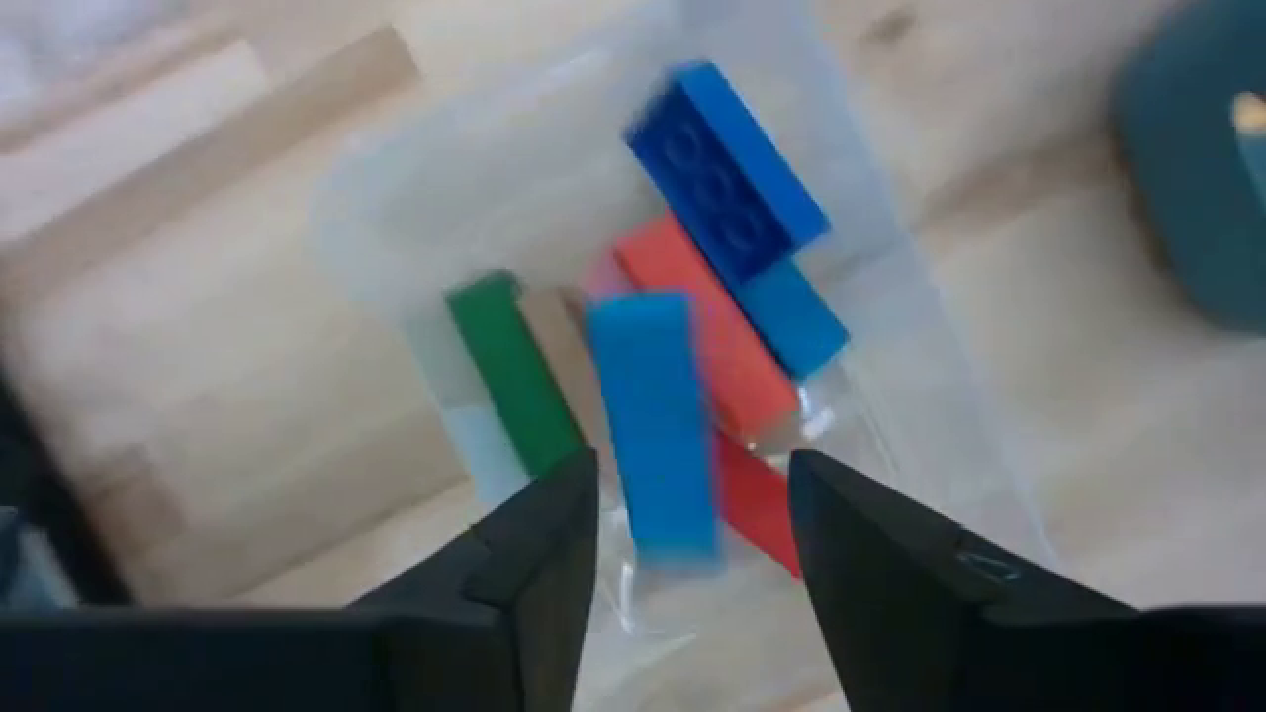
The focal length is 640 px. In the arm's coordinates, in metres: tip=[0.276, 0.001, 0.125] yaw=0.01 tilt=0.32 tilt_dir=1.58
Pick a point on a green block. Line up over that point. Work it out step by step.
Green block: pixel (529, 404)
Going straight down, the gripper lands at: (667, 401)
Error right in the image ~ -0.049 m
Error up in the image ~ 0.000 m
Image right, in the arm's axes = (cos(yaw), sin(yaw)) = (cos(0.01), sin(0.01)) = (1.000, 0.010)
Image up, in the arm's axes = (-sin(yaw), cos(yaw)) = (-0.010, 1.000)
Move = error right * image right + error up * image up = -0.049 * (1.000, 0.010) + 0.000 * (-0.010, 1.000) = (-0.049, 0.000) m
Target = tip + move = (0.276, 0.001) + (-0.049, 0.000) = (0.227, 0.001) m
Distance to move = sqrt((-0.049)**2 + 0.000**2) = 0.049 m
Lined up to begin with (within 0.02 m)? 0.049 >= 0.02, so no
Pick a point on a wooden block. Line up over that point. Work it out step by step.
Wooden block: pixel (748, 386)
Going straight down, the gripper lands at: (667, 401)
Error right in the image ~ 0.026 m
Error up in the image ~ 0.008 m
Image right, in the arm's axes = (cos(yaw), sin(yaw)) = (cos(0.01), sin(0.01)) = (1.000, 0.010)
Image up, in the arm's axes = (-sin(yaw), cos(yaw)) = (-0.010, 1.000)
Move = error right * image right + error up * image up = 0.026 * (1.000, 0.010) + 0.008 * (-0.010, 1.000) = (0.026, 0.008) m
Target = tip + move = (0.276, 0.001) + (0.026, 0.008) = (0.302, 0.009) m
Distance to move = sqrt(0.026**2 + 0.008**2) = 0.027 m
Lined up to begin with (within 0.02 m)? 0.027 >= 0.02, so no
